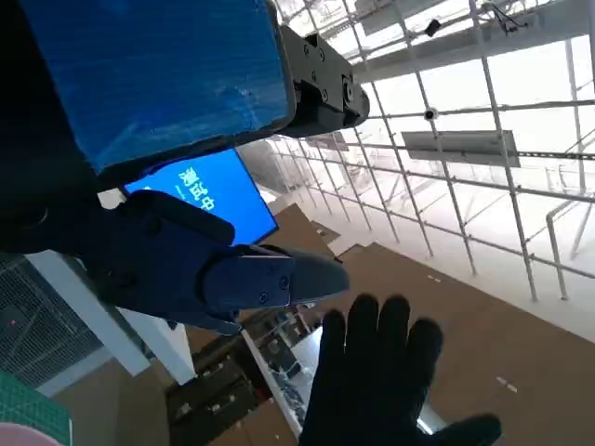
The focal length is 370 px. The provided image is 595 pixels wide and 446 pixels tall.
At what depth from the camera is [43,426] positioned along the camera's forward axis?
0.450m

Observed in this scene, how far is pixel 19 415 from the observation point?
0.421 metres

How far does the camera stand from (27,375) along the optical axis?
1.108 meters

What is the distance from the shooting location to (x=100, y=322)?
3.222ft

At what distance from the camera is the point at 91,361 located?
1.153 meters

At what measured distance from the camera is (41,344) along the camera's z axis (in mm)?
1127

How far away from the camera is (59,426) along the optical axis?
0.476m

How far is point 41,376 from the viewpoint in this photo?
3.654 ft

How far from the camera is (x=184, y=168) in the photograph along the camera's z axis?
1.093 meters
